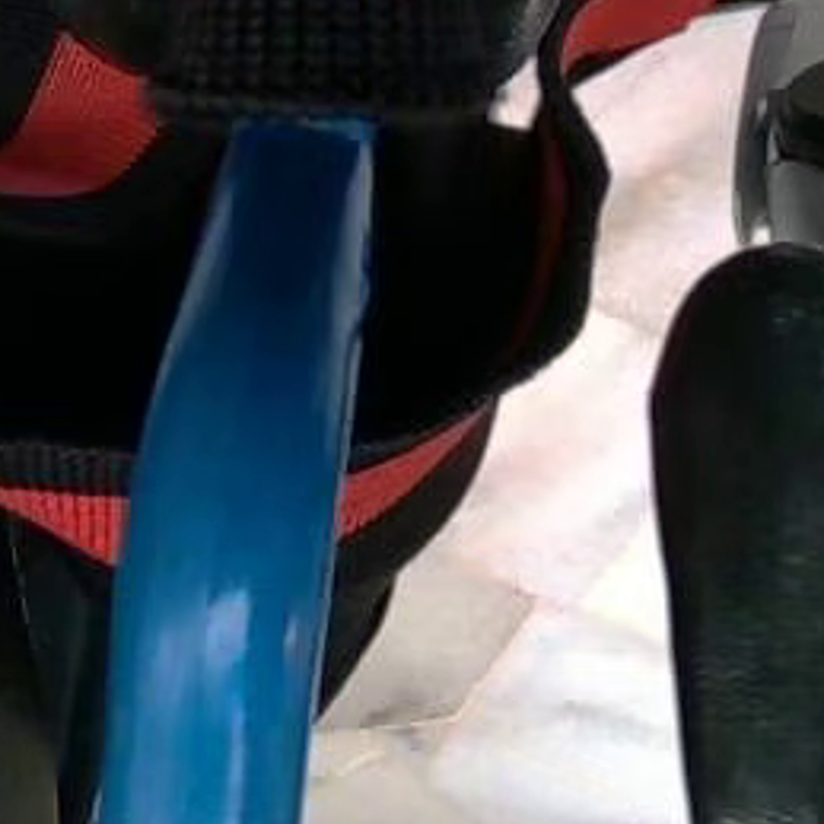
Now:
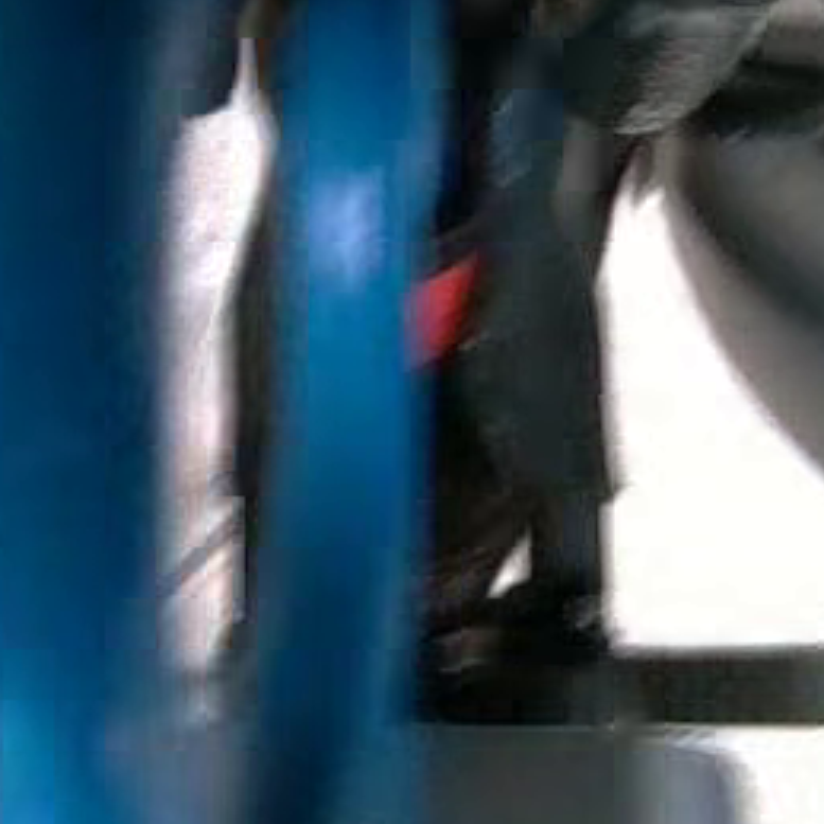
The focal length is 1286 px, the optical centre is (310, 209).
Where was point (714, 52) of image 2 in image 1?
on the gripper
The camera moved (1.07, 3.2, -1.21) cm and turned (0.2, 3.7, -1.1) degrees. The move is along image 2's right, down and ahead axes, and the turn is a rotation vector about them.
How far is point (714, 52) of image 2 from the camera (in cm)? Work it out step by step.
Same point in image 1: it moves with the camera, so can't triangulate
Estimated depth ≈ 8.9 cm
